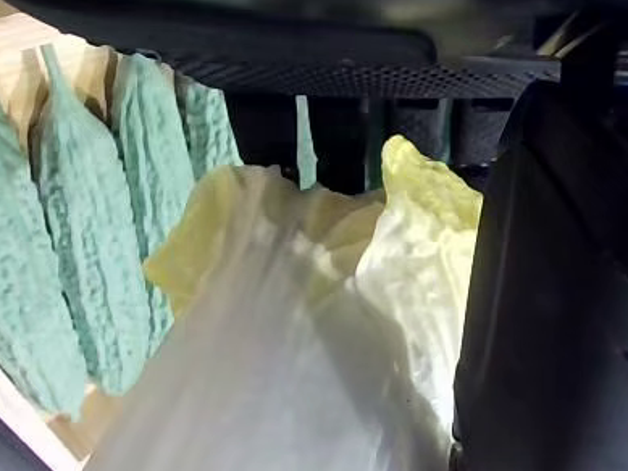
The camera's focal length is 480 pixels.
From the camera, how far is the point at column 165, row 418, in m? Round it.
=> About 0.09 metres.
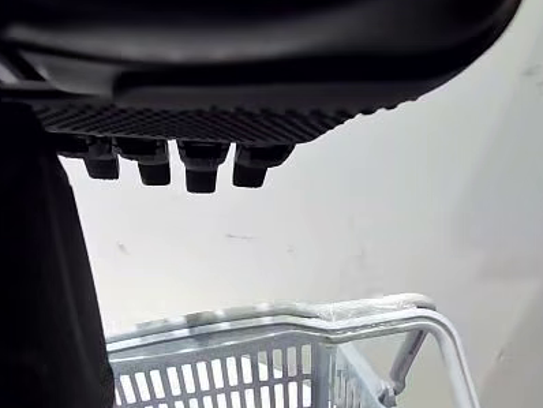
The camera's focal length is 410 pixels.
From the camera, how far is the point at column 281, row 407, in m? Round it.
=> About 0.42 metres.
